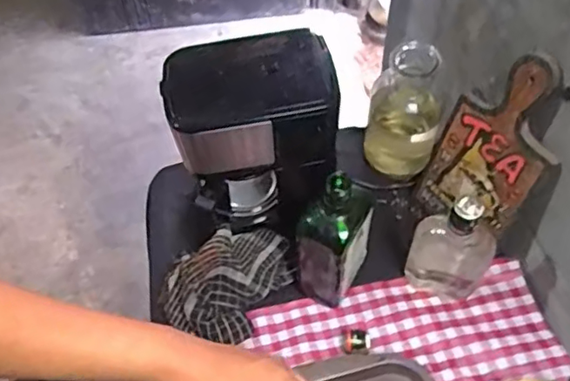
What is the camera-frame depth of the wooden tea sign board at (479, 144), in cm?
71.0
